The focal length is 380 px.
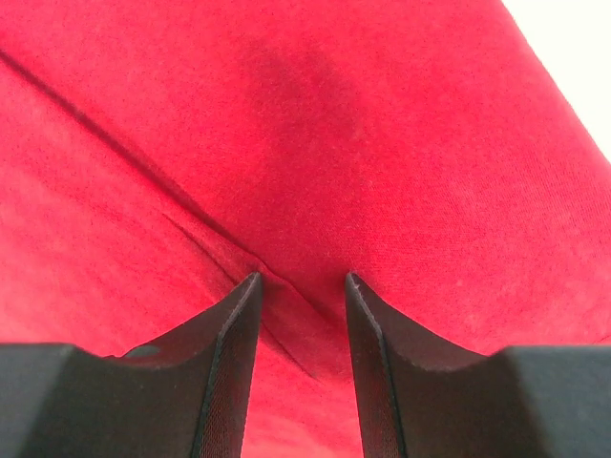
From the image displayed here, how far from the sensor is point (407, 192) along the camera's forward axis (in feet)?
0.429

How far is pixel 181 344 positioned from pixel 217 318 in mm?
18

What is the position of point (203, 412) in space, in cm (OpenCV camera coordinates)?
(-1.8, 3.2, 6.7)

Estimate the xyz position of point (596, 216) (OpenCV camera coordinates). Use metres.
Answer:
(0.098, -0.006, 0.125)

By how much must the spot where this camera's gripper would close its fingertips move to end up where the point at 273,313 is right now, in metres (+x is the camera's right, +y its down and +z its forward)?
(-0.012, 0.014, 0.005)

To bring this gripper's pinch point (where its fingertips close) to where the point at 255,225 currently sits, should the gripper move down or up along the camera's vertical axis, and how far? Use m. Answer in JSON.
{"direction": "up", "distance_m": 0.022}

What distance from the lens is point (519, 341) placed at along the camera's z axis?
149mm

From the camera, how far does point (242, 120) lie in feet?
0.417

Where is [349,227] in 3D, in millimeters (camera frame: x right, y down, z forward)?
(16, -2, 137)

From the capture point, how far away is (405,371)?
0.183ft

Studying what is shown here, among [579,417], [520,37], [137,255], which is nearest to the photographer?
[579,417]

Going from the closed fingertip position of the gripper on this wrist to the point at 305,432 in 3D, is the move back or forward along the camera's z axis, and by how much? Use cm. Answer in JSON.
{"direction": "forward", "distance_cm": 3.4}

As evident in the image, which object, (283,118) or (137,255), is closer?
(283,118)

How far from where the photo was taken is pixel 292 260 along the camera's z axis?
144mm

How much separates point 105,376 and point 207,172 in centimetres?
10.0

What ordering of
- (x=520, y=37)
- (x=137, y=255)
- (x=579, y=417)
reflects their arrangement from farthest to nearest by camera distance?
1. (x=137, y=255)
2. (x=520, y=37)
3. (x=579, y=417)

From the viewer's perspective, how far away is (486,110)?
11.8cm

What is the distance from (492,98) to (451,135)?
0.053 ft

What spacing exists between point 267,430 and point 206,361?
0.446 feet

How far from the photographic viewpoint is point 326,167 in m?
0.131

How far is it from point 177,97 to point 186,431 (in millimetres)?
103

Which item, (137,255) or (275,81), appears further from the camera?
(137,255)

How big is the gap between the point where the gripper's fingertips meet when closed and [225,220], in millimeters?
38

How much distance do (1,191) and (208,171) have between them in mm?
83

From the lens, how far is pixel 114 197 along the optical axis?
0.139m

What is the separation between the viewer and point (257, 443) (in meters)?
0.192
